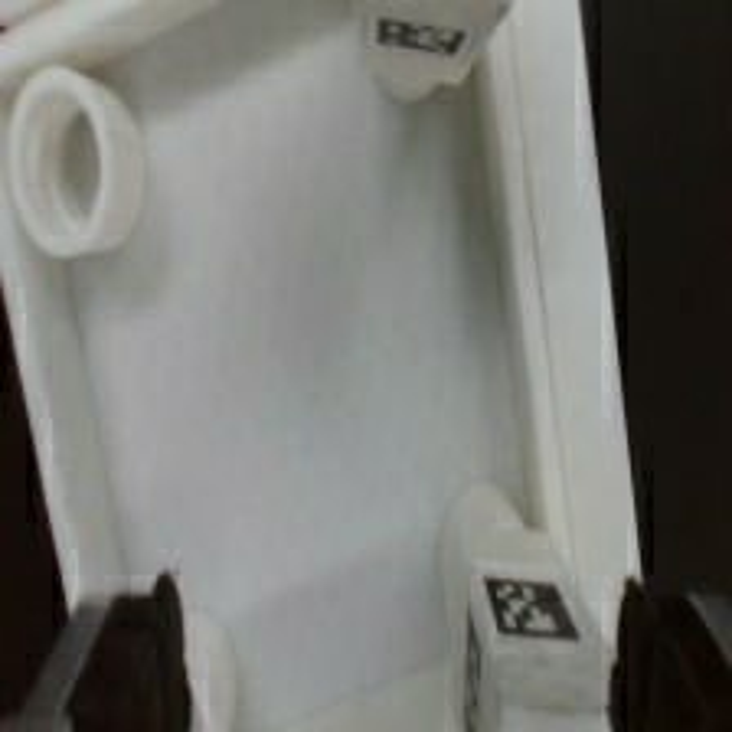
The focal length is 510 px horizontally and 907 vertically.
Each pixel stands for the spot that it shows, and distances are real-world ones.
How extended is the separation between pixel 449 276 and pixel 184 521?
0.111m

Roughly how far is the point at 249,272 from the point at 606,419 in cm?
12.3

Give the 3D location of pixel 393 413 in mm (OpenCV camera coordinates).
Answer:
(8, 11, 189)

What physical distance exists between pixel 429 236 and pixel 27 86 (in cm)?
13.1

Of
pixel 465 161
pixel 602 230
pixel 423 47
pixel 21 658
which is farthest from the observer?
pixel 21 658

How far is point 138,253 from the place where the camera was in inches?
7.34

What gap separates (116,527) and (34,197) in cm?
7.2

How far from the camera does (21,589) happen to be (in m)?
0.201

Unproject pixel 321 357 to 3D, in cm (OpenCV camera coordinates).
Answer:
(-1.8, 0.0, 18.8)

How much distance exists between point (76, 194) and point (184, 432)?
61 mm

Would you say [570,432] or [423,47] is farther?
[570,432]

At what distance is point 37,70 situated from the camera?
0.164 m

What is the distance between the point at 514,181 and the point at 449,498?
71 millimetres

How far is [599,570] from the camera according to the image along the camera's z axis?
6.54 inches

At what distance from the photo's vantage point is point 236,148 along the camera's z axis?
0.598 ft

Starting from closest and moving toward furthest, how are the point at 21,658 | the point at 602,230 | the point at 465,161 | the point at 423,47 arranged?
the point at 423,47
the point at 602,230
the point at 465,161
the point at 21,658

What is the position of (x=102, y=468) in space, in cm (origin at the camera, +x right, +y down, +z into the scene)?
(-9.9, 2.3, 19.2)

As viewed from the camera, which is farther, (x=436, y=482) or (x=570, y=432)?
(x=436, y=482)

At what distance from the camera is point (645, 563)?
0.638 ft

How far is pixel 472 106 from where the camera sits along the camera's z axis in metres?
0.178

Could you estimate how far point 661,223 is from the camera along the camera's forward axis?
184 mm

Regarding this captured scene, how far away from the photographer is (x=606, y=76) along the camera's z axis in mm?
179
